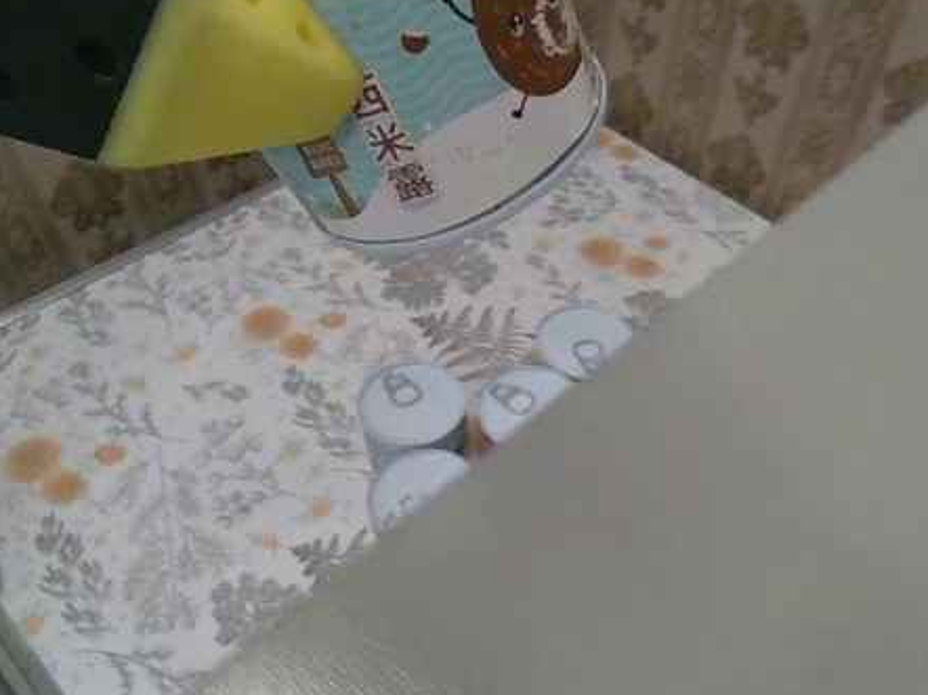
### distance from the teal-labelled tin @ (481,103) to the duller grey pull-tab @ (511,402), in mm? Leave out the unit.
424

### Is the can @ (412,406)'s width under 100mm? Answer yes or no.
Yes.

